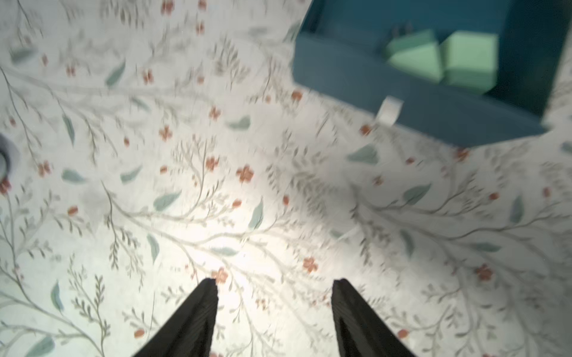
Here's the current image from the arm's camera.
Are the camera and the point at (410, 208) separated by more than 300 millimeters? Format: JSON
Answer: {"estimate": false}
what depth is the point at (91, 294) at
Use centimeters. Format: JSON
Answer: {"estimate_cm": 19.7}
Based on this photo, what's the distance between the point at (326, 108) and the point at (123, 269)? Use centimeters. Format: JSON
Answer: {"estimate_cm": 25.5}
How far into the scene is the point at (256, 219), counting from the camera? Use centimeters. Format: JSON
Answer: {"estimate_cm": 20.1}
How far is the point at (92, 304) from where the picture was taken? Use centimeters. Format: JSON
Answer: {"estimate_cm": 19.6}
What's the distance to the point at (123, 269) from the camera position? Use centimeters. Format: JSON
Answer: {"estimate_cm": 19.9}
